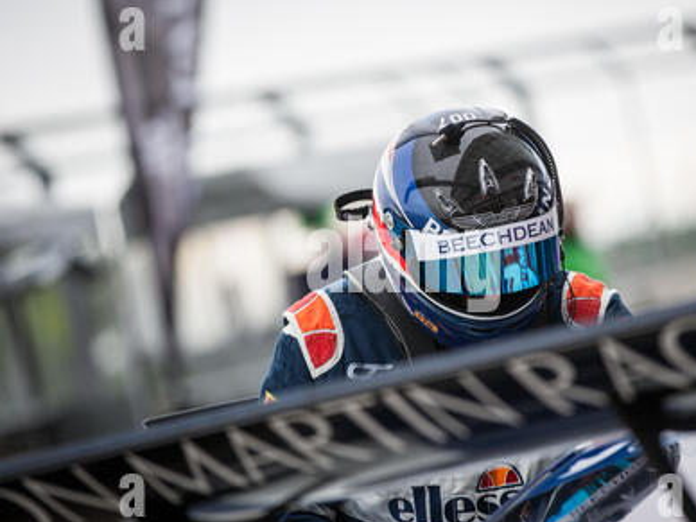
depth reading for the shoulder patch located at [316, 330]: 5 feet
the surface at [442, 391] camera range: 4 feet
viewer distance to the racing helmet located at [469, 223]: 5 feet
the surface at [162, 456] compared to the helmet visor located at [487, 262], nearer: the surface at [162, 456]
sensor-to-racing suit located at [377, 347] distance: 6 feet
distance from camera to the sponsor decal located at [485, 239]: 5 feet
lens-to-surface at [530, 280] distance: 5 feet
